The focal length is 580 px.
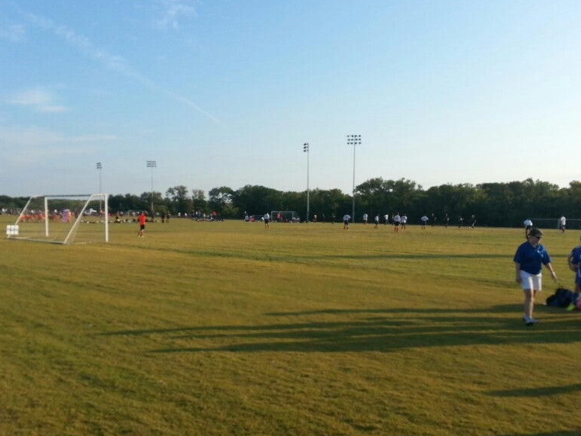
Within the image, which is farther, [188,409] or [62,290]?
[62,290]

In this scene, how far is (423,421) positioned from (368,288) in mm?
9136

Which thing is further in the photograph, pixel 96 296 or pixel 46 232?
pixel 46 232

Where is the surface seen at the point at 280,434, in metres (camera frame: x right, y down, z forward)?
(-0.09, 1.94, 5.20)

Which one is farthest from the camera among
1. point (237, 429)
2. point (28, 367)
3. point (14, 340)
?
point (14, 340)

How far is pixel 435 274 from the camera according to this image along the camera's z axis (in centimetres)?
1819

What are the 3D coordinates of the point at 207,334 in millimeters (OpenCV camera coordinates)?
(-1324, 1855, 9237)

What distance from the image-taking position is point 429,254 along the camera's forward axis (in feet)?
85.7

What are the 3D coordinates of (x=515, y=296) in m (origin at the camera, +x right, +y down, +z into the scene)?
(5.37, 1.87, 14.17)

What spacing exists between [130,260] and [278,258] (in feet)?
18.4

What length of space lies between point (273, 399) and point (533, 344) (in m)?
4.86

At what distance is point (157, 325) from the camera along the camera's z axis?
979 centimetres

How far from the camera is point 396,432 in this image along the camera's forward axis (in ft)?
17.4

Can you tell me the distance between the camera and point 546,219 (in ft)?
260

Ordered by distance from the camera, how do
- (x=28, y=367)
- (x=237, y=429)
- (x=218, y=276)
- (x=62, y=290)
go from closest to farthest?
(x=237, y=429) → (x=28, y=367) → (x=62, y=290) → (x=218, y=276)

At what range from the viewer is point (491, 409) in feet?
19.6

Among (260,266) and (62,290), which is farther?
(260,266)

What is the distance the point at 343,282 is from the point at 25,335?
29.2ft

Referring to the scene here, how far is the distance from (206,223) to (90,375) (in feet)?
230

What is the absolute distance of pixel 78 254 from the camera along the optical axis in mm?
24007

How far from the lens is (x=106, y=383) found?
21.5 feet

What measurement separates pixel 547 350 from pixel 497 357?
3.30 ft

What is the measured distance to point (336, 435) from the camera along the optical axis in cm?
520
